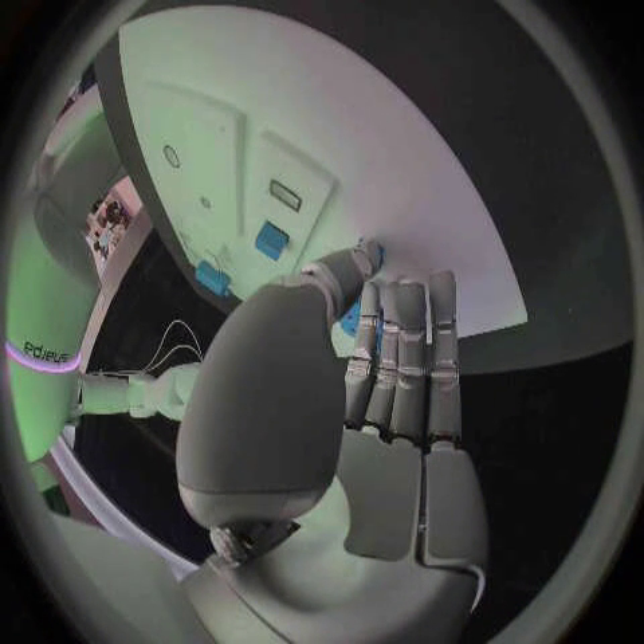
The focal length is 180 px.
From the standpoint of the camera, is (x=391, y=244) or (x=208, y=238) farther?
(x=208, y=238)

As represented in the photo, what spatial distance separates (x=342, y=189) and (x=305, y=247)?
63 mm

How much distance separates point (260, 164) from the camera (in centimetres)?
9.4

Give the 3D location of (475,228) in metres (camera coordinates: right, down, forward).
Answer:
(0.092, -0.045, 0.080)

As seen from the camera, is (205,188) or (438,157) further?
(205,188)

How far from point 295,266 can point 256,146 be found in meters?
0.102

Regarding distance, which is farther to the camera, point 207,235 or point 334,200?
point 207,235

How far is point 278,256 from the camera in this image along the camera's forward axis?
14.0 cm

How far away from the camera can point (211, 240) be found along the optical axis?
0.636 ft

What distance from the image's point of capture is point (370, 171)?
8.5cm

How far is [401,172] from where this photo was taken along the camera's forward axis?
0.259ft

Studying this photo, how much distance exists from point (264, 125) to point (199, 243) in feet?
0.594

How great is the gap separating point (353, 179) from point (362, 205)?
1.6 cm

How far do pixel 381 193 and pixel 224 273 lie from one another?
10.94 inches

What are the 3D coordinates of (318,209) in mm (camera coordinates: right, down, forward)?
(-4, -59, 110)

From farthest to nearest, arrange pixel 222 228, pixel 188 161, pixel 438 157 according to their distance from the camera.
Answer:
pixel 222 228 > pixel 188 161 > pixel 438 157

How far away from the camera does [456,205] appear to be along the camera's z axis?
7.7cm

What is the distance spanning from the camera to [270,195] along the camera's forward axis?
112mm

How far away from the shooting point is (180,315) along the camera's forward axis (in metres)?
0.525

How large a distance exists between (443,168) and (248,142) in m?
0.117

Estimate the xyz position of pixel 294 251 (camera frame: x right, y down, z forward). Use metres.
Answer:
(-0.026, -0.049, 0.154)

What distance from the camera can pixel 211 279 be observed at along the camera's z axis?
10.59 inches

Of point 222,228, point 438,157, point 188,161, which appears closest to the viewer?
point 438,157
